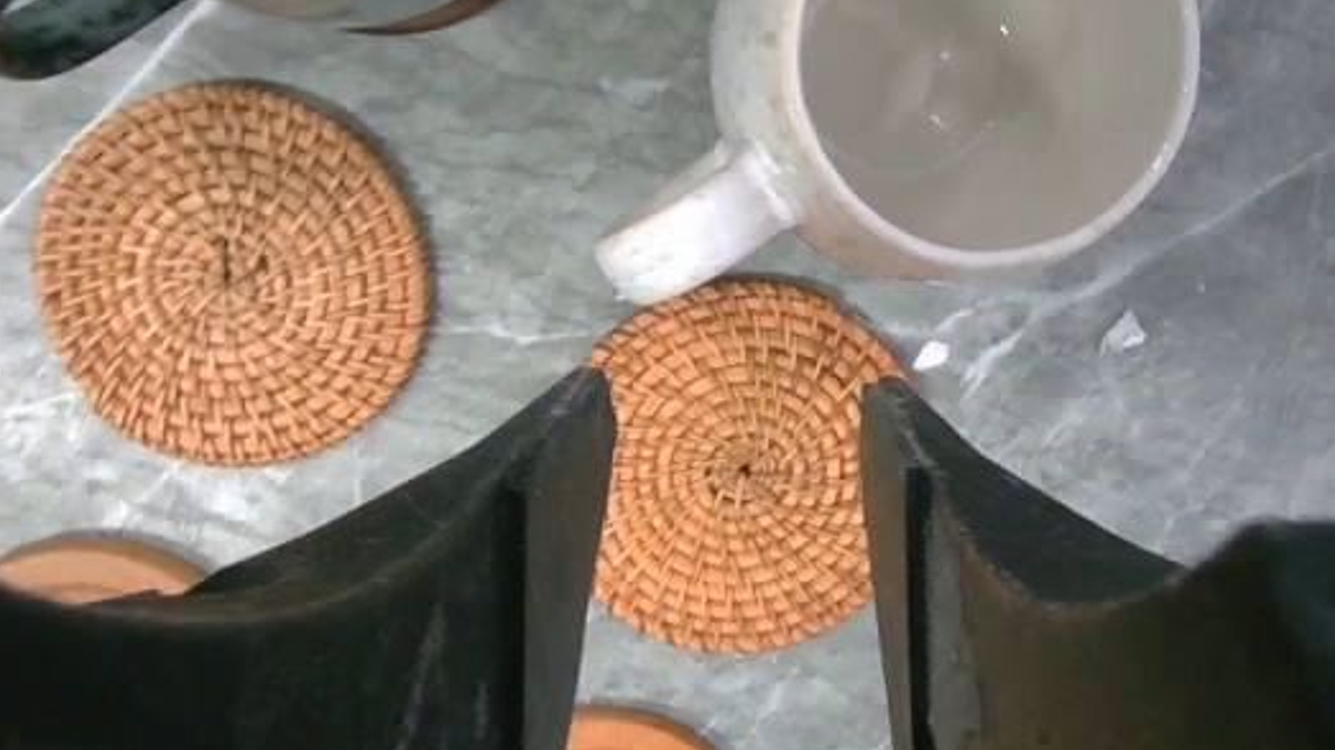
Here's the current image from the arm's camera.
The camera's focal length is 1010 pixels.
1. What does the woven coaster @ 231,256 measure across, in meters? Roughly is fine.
I'd say 0.10 meters.
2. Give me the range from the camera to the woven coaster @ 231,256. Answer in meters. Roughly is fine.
It's about 0.26 meters away.
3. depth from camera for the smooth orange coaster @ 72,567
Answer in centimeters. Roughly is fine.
Roughly 26 centimeters.
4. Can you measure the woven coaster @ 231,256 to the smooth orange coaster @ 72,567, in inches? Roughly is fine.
Somewhere around 4 inches.
